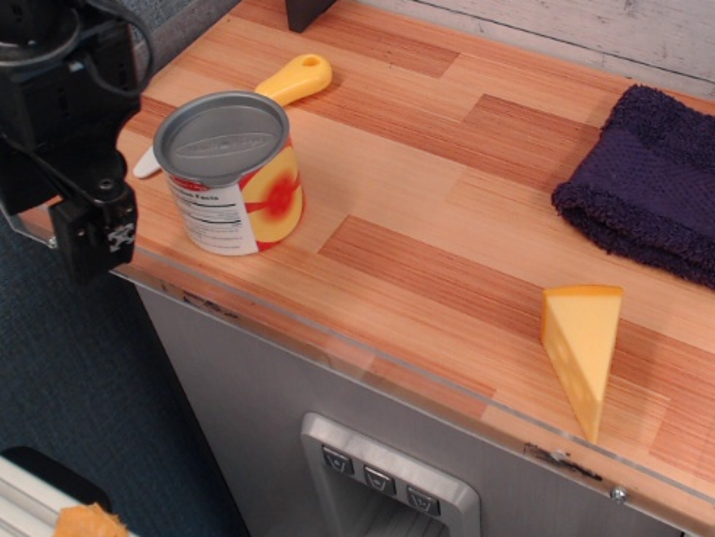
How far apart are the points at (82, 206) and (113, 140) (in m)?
0.027
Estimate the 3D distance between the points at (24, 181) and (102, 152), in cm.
7.4
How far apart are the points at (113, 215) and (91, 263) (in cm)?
3.4
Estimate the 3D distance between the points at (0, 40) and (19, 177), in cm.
9.8
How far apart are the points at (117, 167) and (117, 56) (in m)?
0.041
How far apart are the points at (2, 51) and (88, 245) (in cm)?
8.0
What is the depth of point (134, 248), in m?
0.362
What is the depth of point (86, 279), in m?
0.353
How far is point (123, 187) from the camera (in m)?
0.319
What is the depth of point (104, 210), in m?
0.332
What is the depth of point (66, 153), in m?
0.326
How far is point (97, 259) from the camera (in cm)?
35.8
